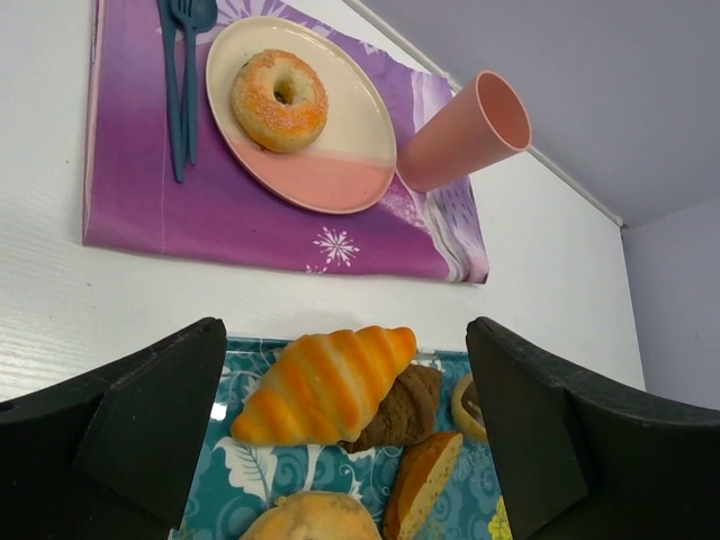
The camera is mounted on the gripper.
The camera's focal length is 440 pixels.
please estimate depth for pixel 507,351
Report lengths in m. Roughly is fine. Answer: Estimated at 0.11m.
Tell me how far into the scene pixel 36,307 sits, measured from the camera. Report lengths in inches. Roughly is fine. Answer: Around 10in.
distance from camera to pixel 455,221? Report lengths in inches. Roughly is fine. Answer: Roughly 21in from the viewpoint.
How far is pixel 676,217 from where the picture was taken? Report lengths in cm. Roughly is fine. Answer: Maybe 86cm.
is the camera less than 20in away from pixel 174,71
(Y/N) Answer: Y
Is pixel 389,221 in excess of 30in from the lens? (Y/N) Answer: N
